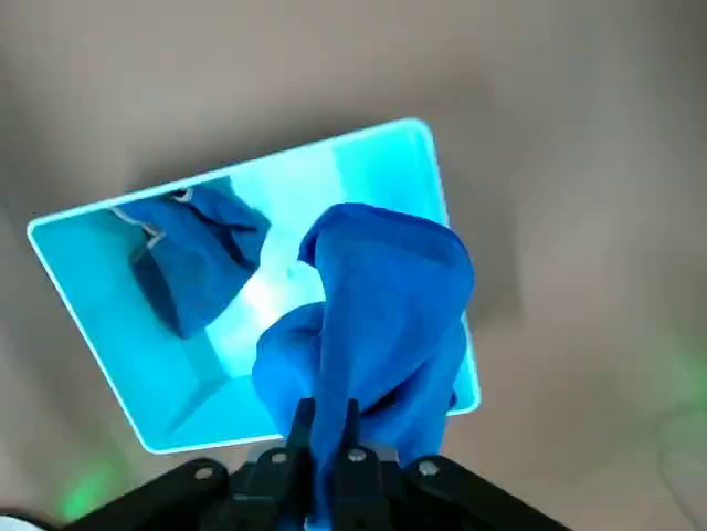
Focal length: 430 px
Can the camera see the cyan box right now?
yes
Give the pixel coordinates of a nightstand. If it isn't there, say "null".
null
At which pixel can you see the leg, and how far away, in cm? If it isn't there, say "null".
null
